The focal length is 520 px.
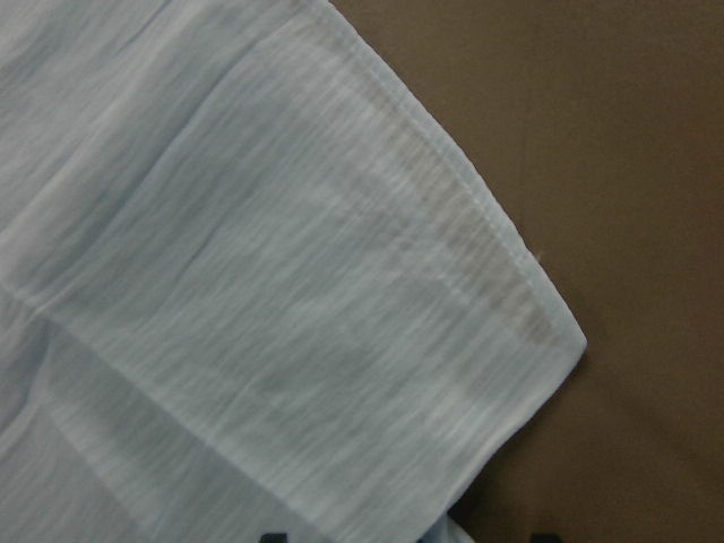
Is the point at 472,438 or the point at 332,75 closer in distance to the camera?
the point at 472,438

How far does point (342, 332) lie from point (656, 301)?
0.096 meters

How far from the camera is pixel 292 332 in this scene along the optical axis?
0.572ft

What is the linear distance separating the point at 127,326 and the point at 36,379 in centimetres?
3.8

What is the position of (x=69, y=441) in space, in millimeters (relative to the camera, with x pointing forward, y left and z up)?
(179, 101, -59)

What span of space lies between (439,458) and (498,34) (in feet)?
0.477

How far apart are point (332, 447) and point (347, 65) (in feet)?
0.444

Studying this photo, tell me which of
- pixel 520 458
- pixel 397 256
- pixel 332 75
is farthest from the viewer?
pixel 332 75

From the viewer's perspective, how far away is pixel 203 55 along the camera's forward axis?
0.682ft

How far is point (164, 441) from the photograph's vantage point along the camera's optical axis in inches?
6.80

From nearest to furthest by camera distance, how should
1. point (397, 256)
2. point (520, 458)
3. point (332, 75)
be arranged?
point (520, 458) < point (397, 256) < point (332, 75)

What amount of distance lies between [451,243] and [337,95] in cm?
7.1

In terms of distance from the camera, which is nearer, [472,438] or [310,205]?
[472,438]

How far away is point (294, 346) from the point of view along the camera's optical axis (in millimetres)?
173

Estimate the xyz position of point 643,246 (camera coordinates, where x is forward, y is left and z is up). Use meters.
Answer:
(0.159, -0.085, 0.007)

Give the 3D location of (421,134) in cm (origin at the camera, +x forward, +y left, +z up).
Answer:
(18.3, -2.0, 4.7)

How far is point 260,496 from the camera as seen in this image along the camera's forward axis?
163 millimetres

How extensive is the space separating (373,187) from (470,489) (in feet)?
0.331

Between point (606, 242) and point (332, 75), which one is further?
point (332, 75)

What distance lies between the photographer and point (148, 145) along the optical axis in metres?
0.200

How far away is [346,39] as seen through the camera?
0.648ft

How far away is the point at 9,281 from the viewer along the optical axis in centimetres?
19.5

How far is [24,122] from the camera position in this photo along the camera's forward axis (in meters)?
0.216
